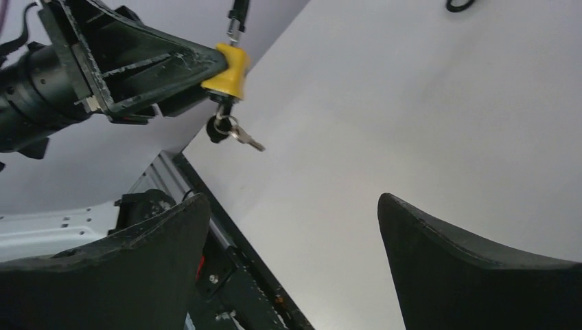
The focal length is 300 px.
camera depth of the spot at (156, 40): 0.202m
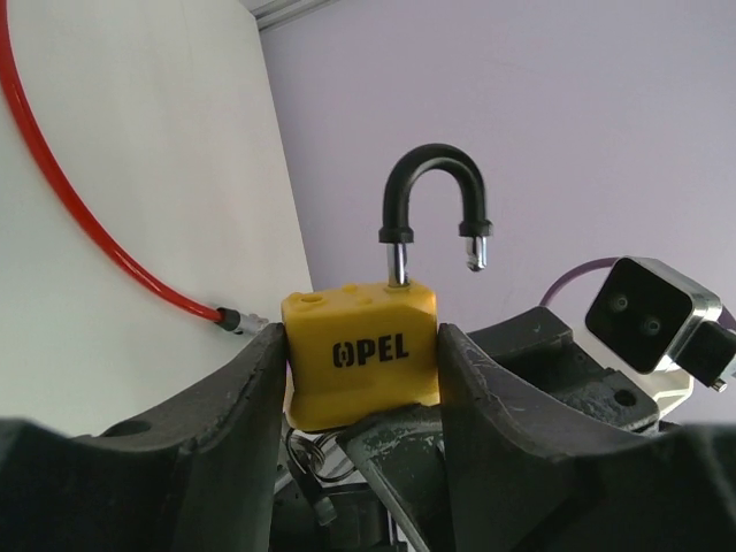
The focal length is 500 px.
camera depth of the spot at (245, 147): 0.702m
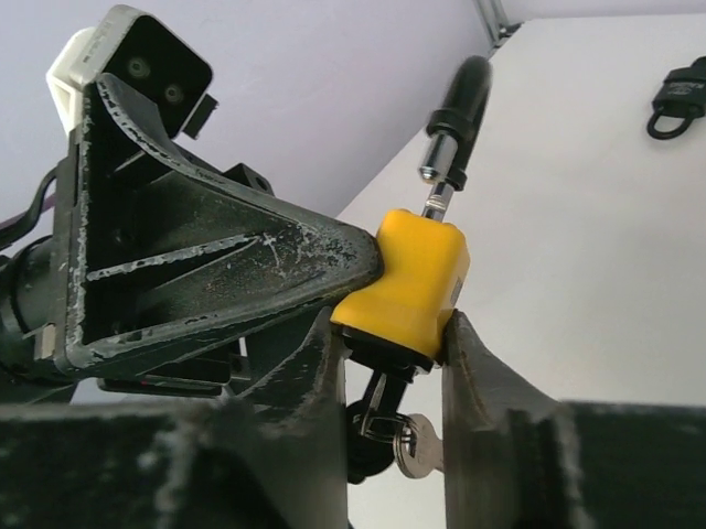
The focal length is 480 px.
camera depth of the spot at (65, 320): 0.131m
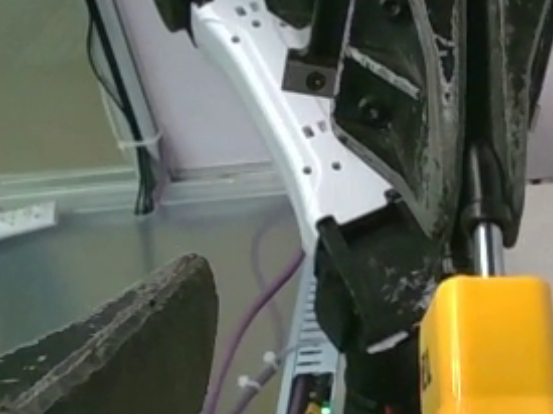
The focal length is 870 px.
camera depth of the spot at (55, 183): 0.934m
